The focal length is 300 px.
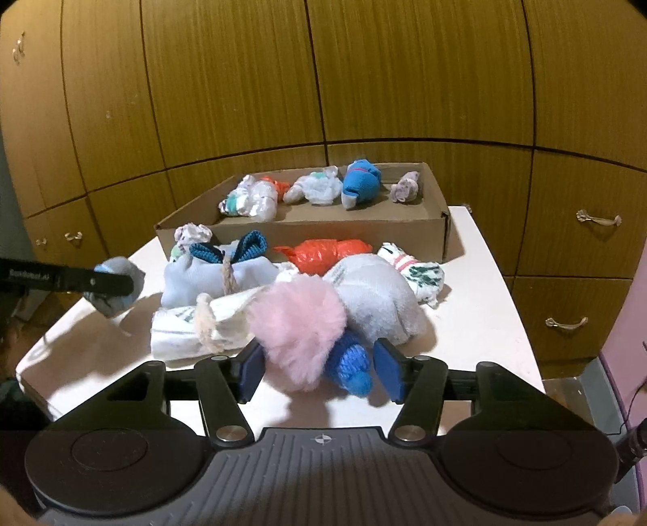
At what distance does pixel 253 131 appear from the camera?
45.0 cm

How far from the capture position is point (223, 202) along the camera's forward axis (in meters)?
0.426

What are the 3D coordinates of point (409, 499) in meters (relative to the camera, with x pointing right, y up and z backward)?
(0.014, -0.036, -0.039)

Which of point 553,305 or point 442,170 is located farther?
point 553,305

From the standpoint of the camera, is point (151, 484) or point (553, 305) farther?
point (553, 305)

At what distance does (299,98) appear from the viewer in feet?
1.341

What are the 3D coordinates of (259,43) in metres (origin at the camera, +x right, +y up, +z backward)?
(-0.102, 0.354, -0.366)

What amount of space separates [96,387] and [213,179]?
1.387ft

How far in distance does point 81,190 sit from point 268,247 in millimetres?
688

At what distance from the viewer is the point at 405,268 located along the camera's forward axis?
23.1 centimetres

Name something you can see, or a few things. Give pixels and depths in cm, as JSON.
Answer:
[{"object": "cardboard box", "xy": [324, 235], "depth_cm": 27.4}]

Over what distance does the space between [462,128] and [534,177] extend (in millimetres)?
141

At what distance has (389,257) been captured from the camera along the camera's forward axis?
250mm

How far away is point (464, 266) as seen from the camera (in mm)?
264

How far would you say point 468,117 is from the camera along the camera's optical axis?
368mm

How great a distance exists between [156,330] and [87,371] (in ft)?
0.316

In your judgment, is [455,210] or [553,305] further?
[553,305]

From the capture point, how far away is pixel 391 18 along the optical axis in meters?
0.311
